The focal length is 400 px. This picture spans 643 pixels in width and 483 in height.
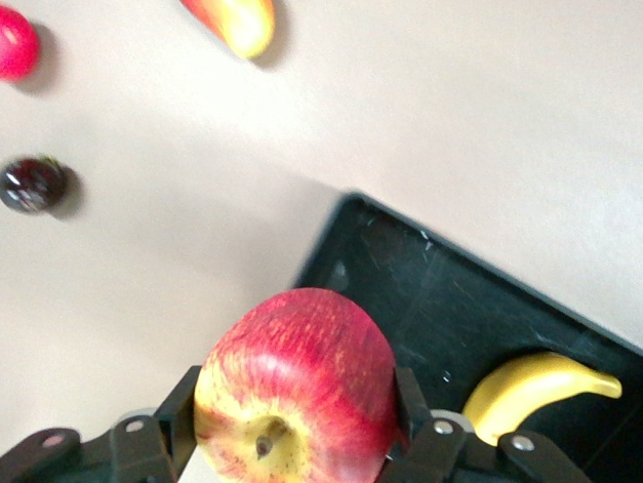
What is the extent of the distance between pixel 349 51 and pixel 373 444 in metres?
0.335

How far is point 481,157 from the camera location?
1.134ft

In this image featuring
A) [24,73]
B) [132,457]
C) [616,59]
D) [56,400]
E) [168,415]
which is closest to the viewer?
[132,457]

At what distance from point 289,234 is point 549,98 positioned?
25.7cm

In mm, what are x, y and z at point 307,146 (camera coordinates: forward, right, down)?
(379, -14, -91)

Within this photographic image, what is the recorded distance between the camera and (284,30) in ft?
1.205

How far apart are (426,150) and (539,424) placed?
27.6cm

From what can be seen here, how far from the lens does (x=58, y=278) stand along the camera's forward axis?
18.43 inches

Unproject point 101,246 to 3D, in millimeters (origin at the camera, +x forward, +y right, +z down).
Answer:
(448, -249, 6)

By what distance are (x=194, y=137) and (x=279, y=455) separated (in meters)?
0.352

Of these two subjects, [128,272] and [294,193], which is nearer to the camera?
[294,193]

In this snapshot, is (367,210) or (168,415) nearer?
(168,415)

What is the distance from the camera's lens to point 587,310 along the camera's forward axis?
13.55 inches

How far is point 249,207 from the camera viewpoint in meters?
0.401

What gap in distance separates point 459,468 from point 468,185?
29.0 cm

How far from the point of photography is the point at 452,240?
0.362 meters

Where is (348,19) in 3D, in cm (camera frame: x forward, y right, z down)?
(35.4, 2.4, -19.8)

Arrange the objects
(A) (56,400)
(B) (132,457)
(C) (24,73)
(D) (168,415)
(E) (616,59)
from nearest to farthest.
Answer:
(B) (132,457), (D) (168,415), (E) (616,59), (C) (24,73), (A) (56,400)

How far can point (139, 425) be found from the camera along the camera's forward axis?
11.0 cm

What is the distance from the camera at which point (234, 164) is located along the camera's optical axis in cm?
39.8

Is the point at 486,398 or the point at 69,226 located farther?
the point at 69,226

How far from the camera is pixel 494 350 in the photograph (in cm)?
36.5

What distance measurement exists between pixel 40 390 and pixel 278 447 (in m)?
0.529
